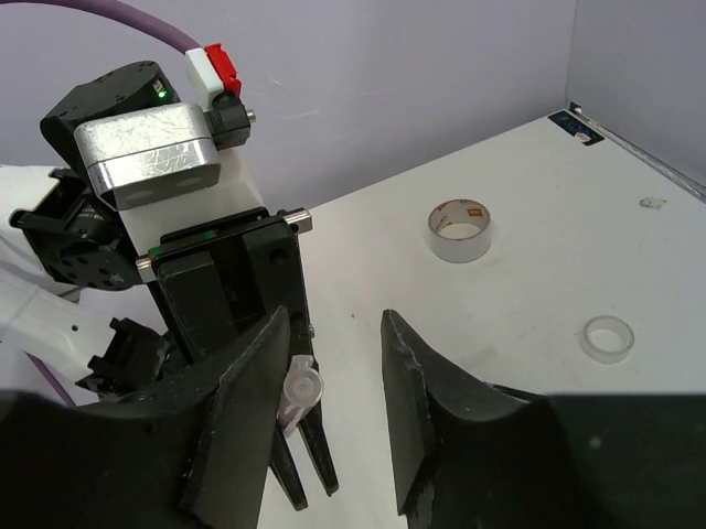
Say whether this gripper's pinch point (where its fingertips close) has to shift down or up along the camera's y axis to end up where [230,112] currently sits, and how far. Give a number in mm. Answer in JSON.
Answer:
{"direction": "up", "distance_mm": 75}

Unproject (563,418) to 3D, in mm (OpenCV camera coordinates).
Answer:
(16, 11, 33)

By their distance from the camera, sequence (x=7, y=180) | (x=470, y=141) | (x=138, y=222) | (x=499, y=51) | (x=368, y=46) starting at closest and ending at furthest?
(x=138, y=222) → (x=7, y=180) → (x=368, y=46) → (x=499, y=51) → (x=470, y=141)

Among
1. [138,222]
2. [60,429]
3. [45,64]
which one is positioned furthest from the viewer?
[45,64]

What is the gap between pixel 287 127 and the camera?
2.265ft

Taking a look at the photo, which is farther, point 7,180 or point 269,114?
point 269,114

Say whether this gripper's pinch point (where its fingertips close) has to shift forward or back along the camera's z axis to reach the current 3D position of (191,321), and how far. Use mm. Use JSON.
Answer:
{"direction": "forward", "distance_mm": 31}

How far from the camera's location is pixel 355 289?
2.017 feet

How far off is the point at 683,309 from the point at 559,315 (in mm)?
130

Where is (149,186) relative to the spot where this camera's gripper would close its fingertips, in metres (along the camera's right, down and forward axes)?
(-0.065, -0.046, 0.001)

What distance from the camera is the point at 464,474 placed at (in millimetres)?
55

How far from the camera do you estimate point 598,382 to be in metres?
0.453

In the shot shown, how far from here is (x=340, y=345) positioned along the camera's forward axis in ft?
1.840

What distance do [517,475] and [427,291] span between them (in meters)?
0.550

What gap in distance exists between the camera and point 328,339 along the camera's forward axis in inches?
22.45

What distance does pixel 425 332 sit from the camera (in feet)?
1.779

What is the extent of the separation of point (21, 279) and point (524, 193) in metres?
0.643

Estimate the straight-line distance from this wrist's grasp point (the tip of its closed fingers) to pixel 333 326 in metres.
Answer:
0.438

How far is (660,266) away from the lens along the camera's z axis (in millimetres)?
522

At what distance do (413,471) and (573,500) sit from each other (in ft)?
0.166

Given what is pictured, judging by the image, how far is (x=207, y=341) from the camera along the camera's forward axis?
186 millimetres

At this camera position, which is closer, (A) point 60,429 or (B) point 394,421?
(A) point 60,429

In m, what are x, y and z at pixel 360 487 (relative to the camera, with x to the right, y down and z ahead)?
(0.007, 0.224, 0.443)

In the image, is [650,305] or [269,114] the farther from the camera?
[269,114]

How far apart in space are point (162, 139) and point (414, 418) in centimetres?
12.3

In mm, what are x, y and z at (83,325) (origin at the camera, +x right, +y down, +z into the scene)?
(-276, 56, 437)

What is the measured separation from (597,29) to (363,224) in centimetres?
47.6
